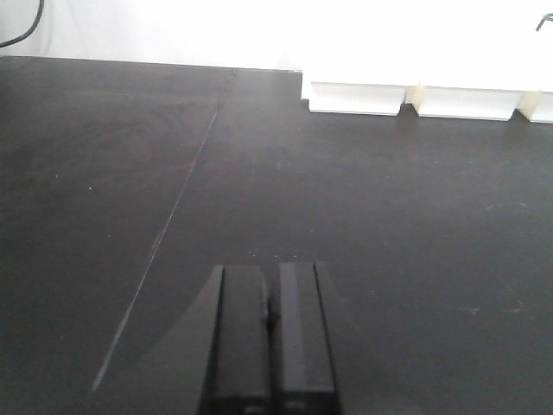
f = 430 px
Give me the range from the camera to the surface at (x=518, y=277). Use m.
0.340
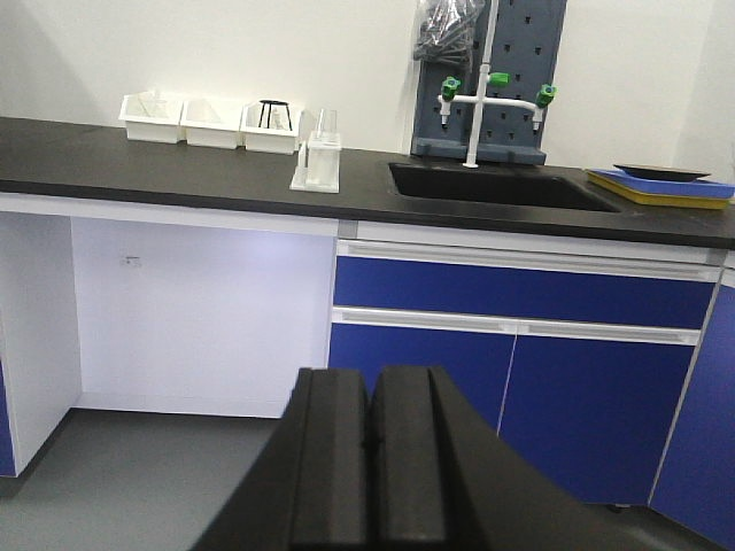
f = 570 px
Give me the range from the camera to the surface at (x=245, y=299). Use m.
1.503
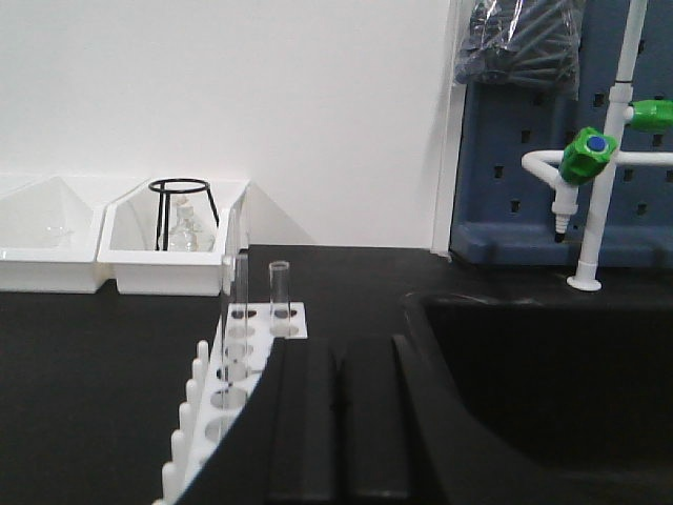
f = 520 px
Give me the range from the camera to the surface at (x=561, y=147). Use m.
0.813
